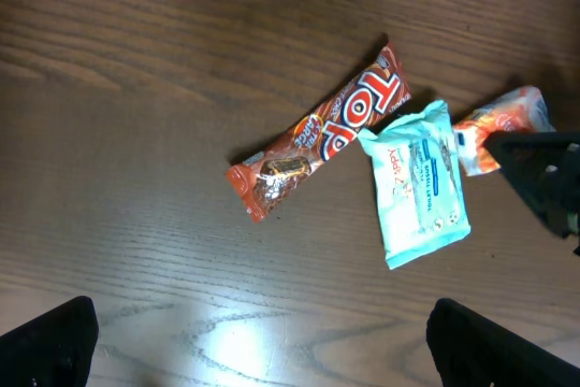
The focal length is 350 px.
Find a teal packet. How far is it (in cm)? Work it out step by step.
Location: (411, 151)
Endpoints: (402, 117), (432, 252)
Apparent size = √((432 − 402)² + (252 − 117)²) = 138 px
Actual size ≈ 12.1 cm
Depth = focal length × actual size ÷ apparent size = 350 × 12.1 ÷ 138 = 30.7 cm
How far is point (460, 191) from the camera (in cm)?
29.6
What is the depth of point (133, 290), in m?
0.309
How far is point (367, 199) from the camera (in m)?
0.318
